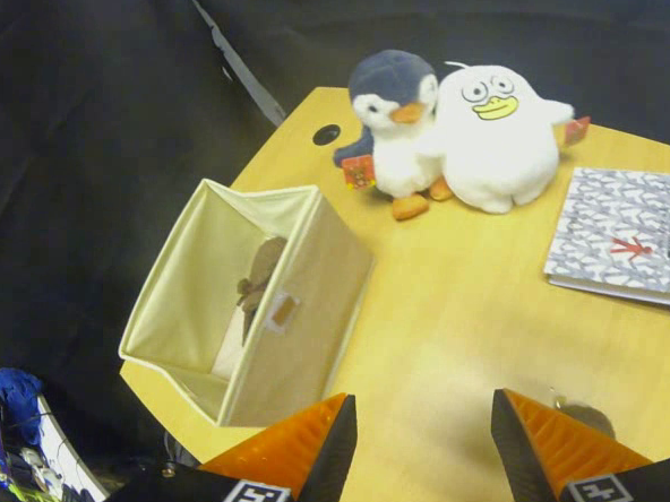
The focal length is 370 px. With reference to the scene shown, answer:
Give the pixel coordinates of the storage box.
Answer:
(247,301)

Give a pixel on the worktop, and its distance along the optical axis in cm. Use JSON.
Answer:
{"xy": [467, 340], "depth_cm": 38.4}

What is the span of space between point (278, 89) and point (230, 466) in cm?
107.1

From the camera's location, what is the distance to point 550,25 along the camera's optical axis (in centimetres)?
39.3

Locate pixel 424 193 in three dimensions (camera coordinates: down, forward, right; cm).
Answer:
(-9.3, 50.6, 12.4)

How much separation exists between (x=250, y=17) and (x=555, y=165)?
0.813 metres

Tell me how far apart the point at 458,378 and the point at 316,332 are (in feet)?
0.545

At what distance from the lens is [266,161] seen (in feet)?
2.374

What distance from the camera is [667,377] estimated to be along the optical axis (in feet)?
0.823

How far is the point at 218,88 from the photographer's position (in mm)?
954

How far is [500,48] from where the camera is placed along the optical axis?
1.610ft

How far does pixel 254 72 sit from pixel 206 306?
0.812m

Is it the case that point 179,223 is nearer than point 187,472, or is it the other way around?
point 187,472

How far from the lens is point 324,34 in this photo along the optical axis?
684 mm

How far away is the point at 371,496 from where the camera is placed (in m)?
0.340

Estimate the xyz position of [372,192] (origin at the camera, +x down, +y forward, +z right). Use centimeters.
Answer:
(-10.1, 55.3, 5.5)

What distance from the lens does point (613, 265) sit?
0.291 meters

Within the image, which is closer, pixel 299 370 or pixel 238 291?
pixel 299 370

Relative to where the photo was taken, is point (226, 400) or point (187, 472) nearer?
point (187, 472)
